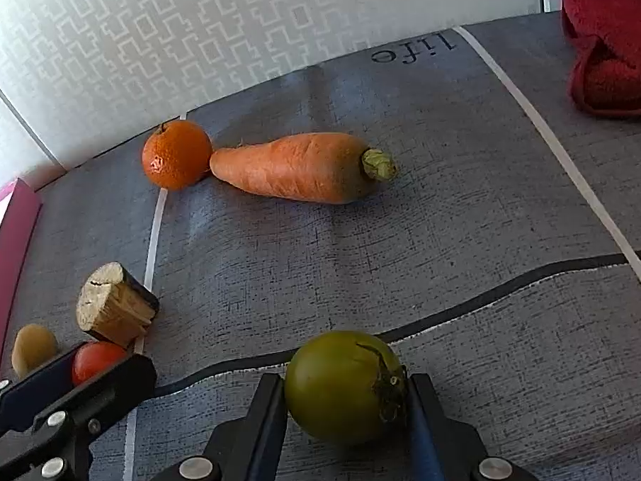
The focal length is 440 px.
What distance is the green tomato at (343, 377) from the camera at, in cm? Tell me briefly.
From the viewpoint of this photo, the green tomato at (343, 377) is 10.5 cm away.
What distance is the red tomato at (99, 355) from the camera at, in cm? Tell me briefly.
From the viewpoint of this photo, the red tomato at (99, 355) is 14.7 cm away.
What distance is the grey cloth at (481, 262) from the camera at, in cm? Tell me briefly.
From the viewpoint of this photo, the grey cloth at (481, 262) is 14.4 cm away.
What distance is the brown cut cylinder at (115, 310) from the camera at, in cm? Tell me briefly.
From the viewpoint of this photo, the brown cut cylinder at (115, 310) is 16.0 cm away.
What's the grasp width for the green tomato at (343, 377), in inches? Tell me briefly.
The real-world width of the green tomato at (343, 377) is close to 1.2 in.
